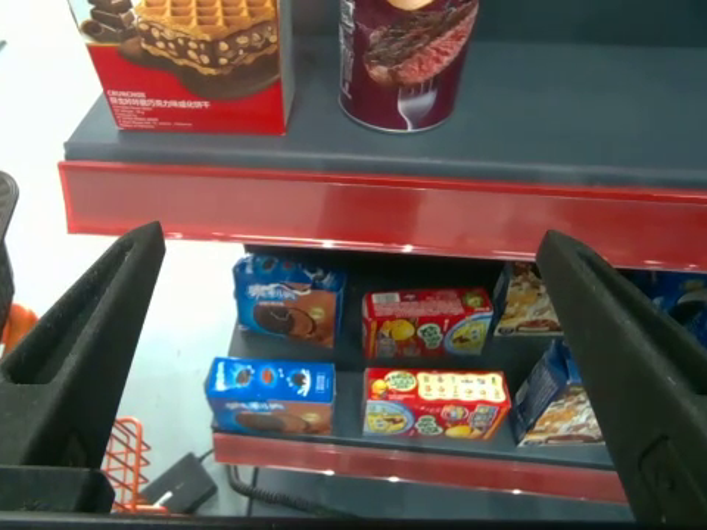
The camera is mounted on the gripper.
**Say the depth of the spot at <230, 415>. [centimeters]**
Approximately 50.8 cm.

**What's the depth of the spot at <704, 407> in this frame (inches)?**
Approximately 3.2 in.

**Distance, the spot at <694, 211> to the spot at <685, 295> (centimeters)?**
Approximately 37.3 cm.

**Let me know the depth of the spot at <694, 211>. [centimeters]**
Approximately 24.1 cm.

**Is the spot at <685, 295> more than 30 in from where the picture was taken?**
No.

